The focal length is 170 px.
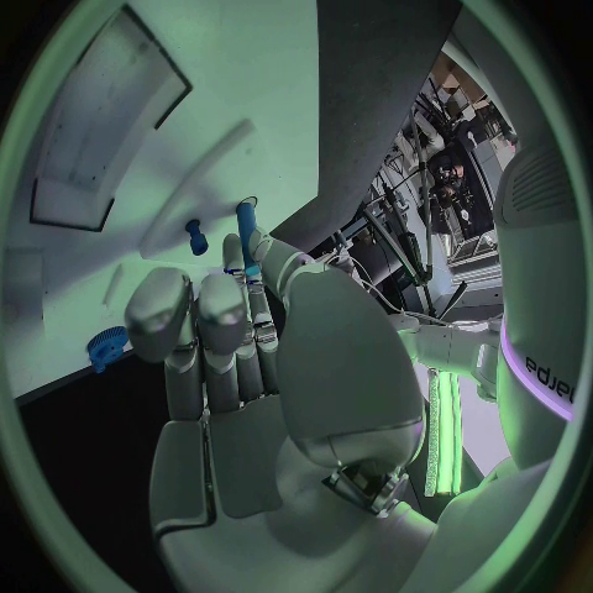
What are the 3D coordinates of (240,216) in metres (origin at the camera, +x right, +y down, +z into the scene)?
(-0.044, -0.054, 0.132)

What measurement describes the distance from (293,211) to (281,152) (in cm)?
11.7

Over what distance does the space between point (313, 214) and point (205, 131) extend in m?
0.256

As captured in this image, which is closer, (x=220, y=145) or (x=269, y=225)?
(x=220, y=145)

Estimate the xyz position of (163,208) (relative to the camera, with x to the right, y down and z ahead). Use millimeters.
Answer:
(-85, -47, 85)

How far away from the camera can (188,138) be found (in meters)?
0.062

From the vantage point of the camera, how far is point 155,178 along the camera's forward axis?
0.213ft

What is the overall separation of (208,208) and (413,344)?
47.9cm

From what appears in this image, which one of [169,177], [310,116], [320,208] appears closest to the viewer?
[169,177]

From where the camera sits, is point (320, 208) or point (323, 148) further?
point (320, 208)

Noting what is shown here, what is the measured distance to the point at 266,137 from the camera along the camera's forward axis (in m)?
0.097

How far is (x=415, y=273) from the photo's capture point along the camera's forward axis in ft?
1.800

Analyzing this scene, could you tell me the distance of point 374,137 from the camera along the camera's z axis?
0.164 meters

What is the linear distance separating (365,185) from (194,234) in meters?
0.354

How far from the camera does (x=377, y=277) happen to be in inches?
53.68

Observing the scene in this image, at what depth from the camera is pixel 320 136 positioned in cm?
12.5

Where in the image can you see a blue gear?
(108, 347)

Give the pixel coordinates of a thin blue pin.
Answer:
[247, 236]

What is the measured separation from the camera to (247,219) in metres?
0.131

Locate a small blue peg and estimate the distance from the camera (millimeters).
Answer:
[194,236], 110 millimeters
